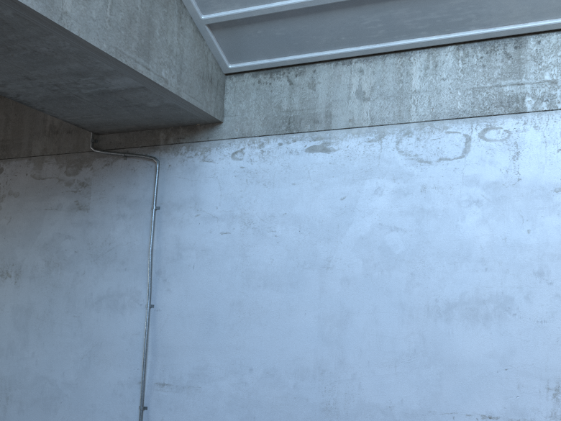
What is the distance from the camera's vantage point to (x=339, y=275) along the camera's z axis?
13.0ft

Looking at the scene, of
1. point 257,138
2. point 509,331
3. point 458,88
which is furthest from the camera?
point 257,138

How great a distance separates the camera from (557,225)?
3485mm

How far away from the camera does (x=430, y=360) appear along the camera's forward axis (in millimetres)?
3642

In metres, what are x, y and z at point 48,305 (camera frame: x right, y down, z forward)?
(-1.76, 0.72, 4.88)

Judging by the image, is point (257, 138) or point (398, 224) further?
point (257, 138)

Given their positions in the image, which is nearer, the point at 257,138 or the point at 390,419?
the point at 390,419

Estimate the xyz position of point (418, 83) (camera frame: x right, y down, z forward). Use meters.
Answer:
(0.86, -0.78, 3.96)

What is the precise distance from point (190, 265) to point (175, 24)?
158 cm

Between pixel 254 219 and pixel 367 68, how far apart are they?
4.02ft

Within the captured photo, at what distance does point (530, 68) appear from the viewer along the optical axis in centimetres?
369

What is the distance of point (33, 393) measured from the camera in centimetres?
480

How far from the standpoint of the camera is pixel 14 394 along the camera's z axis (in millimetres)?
4880

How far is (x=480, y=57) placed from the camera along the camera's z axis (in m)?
3.83

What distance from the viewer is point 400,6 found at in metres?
3.79

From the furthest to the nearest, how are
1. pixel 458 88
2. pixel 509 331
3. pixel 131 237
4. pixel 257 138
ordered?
pixel 131 237, pixel 257 138, pixel 458 88, pixel 509 331

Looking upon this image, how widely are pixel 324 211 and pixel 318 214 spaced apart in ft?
0.14

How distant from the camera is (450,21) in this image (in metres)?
3.80

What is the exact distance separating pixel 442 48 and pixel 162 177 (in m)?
2.11

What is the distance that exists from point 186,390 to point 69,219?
1644mm

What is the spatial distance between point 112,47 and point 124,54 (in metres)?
0.10

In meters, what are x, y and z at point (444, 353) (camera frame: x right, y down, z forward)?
(0.95, 0.82, 3.61)

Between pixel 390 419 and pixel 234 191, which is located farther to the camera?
pixel 234 191
